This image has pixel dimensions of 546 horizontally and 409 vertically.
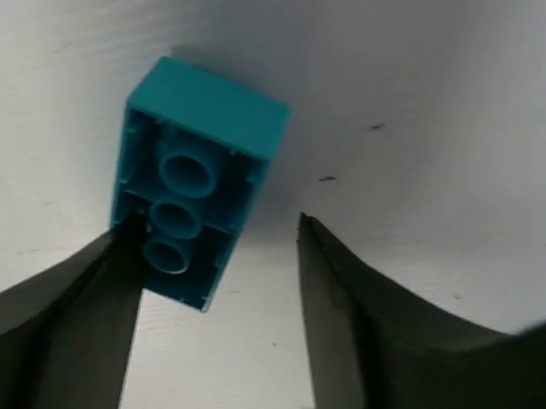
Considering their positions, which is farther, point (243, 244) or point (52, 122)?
point (243, 244)

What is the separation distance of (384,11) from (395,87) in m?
0.020

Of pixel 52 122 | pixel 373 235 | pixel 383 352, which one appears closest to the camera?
pixel 383 352

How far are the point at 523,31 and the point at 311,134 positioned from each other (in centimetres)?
5.3

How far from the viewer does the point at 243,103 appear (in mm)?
115

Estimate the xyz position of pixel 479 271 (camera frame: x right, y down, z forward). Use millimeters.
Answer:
(67, 21, 175)

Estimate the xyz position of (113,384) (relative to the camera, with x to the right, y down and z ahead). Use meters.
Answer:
(-0.034, 0.039, 0.114)

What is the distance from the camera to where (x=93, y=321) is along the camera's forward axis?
97 millimetres

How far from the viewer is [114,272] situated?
4.43 inches

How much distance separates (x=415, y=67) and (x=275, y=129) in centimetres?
3.5

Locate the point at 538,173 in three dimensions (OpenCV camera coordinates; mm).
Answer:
(70, -8, 142)

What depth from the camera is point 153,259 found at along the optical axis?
0.140 metres

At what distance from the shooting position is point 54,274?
9.8 centimetres

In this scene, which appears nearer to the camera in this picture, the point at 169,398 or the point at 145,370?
the point at 145,370

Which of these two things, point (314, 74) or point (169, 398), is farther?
point (169, 398)

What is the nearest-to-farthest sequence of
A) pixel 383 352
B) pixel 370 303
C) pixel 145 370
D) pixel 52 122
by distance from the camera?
pixel 383 352 → pixel 370 303 → pixel 52 122 → pixel 145 370

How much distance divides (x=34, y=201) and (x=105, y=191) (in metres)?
0.025

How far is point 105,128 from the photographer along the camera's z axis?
135 mm

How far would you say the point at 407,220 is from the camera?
158mm

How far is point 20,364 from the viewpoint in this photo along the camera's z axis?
0.215 ft

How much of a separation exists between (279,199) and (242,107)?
45 millimetres

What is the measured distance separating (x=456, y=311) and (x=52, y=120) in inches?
5.90

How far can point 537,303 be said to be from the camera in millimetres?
188
